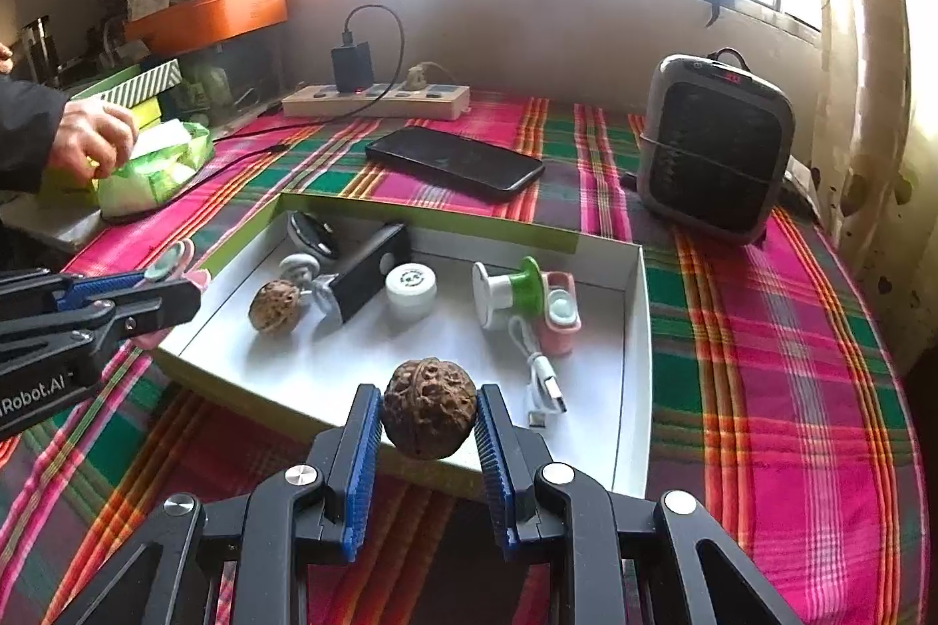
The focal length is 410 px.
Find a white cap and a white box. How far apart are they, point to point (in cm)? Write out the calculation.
White cap: pixel (412, 284), depth ~ 21.6 cm
White box: pixel (636, 354), depth ~ 17.2 cm
Offset across the image ~ 11.1 cm
Depth offset = 21.6 - 17.2 = 4.4 cm
Straight-line distance = sqrt(offset across the image**2 + depth offset**2) = sqrt(11.1**2 + 4.4**2) = 11.9 cm
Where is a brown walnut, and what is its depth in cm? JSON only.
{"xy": [428, 407], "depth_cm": 10.6}
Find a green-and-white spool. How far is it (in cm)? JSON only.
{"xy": [510, 290], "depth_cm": 20.1}
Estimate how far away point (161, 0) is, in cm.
39.8
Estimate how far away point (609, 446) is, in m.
0.159
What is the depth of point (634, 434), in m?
0.142
